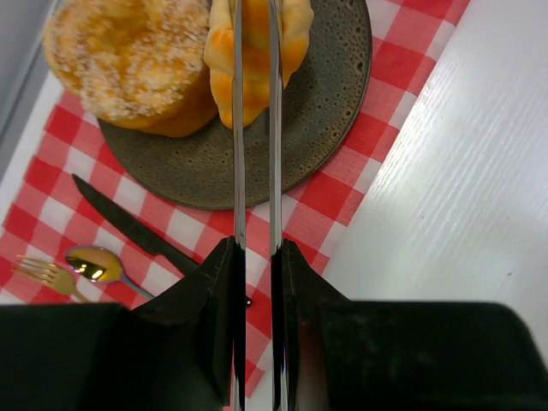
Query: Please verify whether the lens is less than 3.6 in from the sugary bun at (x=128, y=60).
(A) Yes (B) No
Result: (B) No
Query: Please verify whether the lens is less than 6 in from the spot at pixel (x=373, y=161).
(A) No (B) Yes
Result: (A) No
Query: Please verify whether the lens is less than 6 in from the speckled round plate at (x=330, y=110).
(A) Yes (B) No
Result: (B) No
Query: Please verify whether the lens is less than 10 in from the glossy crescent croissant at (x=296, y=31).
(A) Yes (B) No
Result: (A) Yes
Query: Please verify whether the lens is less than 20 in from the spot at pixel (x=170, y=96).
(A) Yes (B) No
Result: (A) Yes
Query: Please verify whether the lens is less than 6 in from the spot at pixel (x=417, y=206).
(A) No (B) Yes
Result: (A) No
